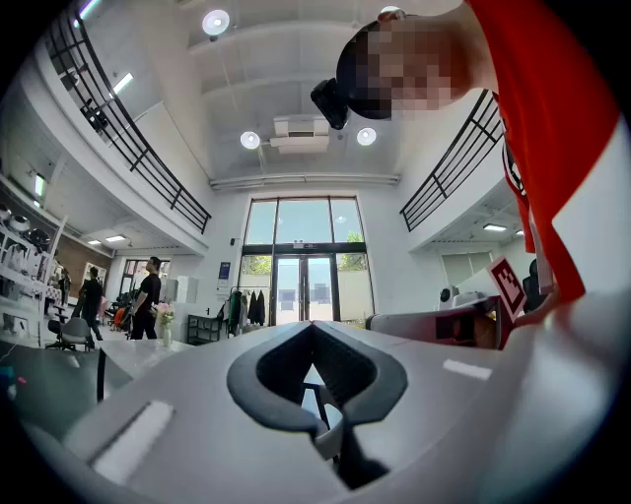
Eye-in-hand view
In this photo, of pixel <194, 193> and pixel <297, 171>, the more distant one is pixel <297, 171>.
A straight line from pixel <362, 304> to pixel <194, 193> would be 5.56 meters long.
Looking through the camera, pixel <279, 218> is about 4.53 meters away.
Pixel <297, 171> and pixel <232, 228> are 2.73 meters apart.
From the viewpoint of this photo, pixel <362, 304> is 3.55 meters away.
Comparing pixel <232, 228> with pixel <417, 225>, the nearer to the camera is pixel <417, 225>.
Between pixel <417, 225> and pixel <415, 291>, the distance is 1.77 meters.
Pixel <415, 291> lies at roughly 3.42 meters from the camera.
